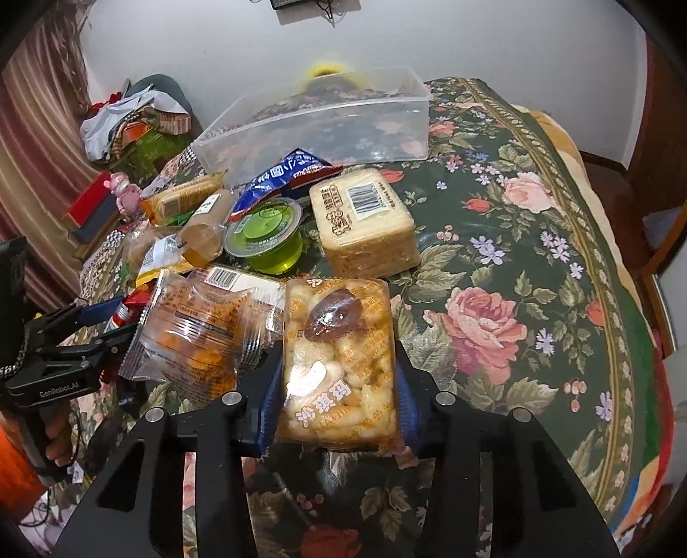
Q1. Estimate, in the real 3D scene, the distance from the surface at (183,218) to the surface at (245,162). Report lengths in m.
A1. 0.092 m

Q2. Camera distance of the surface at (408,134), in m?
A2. 0.220 m

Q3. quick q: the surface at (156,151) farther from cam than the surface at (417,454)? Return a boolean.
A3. true

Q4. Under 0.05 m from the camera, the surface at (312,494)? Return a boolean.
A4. false

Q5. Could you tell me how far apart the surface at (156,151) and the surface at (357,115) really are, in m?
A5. 1.573 m

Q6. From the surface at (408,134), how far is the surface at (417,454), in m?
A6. 0.254 m

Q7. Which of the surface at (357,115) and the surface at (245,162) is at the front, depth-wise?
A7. the surface at (357,115)

